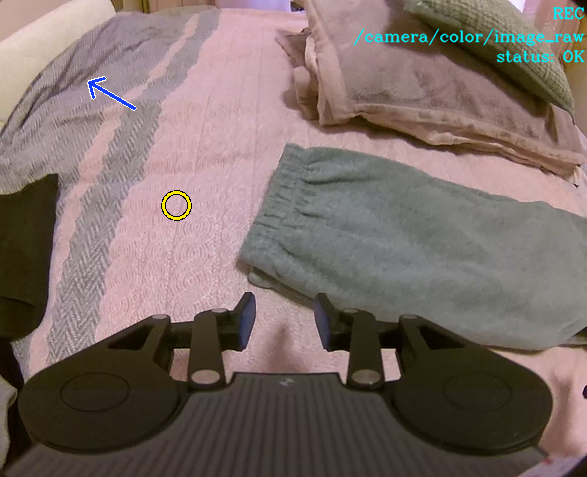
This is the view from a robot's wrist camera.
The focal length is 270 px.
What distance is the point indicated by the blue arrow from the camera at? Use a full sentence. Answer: The camera's distance to the point indicated by the blue arrow comes out to 15.8 inches.
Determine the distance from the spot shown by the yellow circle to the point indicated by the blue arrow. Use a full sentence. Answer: Between the spot shown by the yellow circle and the point indicated by the blue arrow, the distance is 18.1 inches.
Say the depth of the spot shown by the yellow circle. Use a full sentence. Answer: The estimated depth of the spot shown by the yellow circle from the camera is 10.7 inches.
